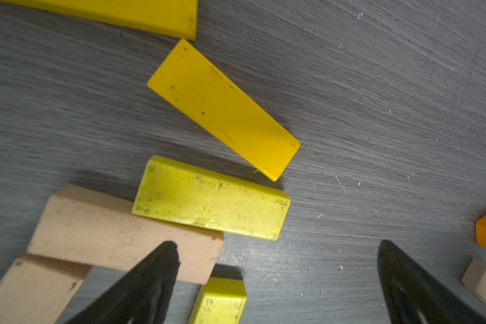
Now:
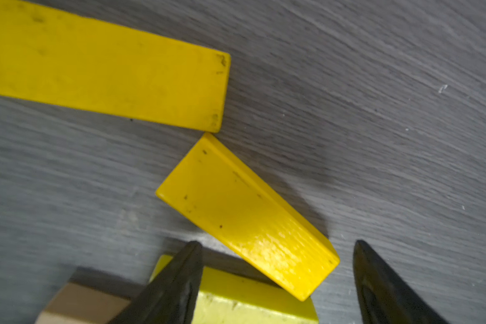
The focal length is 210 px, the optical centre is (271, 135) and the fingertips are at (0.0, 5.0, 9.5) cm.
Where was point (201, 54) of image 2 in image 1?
out of view
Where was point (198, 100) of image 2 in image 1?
[177, 6]
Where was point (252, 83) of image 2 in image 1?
[217, 7]
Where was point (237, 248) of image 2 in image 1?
[218, 132]
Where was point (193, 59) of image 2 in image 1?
out of view
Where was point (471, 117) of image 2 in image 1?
[383, 38]
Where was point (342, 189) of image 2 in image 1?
[297, 95]
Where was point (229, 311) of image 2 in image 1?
[216, 190]
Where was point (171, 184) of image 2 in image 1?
[159, 76]
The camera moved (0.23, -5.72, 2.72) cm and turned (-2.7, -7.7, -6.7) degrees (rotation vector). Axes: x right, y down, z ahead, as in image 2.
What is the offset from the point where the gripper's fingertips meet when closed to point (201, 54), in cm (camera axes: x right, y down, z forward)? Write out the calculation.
Same point in image 1: out of view, so can't triangulate
Estimated depth: about 7.7 cm
Right of the camera: about -2.6 cm
Down from the camera: about -2.8 cm
Offset = (right, down, depth) - fingertips = (-2.6, -2.8, 7.7) - (0.0, 5.0, 9.5) = (-2.6, -7.8, -1.8) cm
Between the fingers? no
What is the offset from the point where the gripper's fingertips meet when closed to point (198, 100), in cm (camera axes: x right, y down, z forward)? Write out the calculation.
Same point in image 1: (177, 6)
Lens distortion: small
Without the rotation = (177, 6) rotated by (2.7, 7.7, 6.7) degrees = (222, -10)
Shift in y = -10 - 100 = -110 px
Pixels from centre = -10 - 135 = -145 px
Depth = (focal length * move down - pixels from centre * move ahead) / shift = (210 * (-5.72) - (-145) * 2.72) / (-110) = (-1201.2 - (-394.4)) / (-110) = -806.8 / (-110) = 7.3 cm
Right of the camera = (x - centre x) * depth / focal length = (198 - 271) * 7.3 / 210 = -2.5 cm
Down from the camera = (y - centre y) * depth / focal length = (100 - 135) * 7.3 / 210 = -1.2 cm
Offset = (right, down, depth) - fingertips = (-2.5, -1.2, 7.3) - (0.0, 5.0, 9.5) = (-2.5, -6.2, -2.2) cm
Between the fingers? no
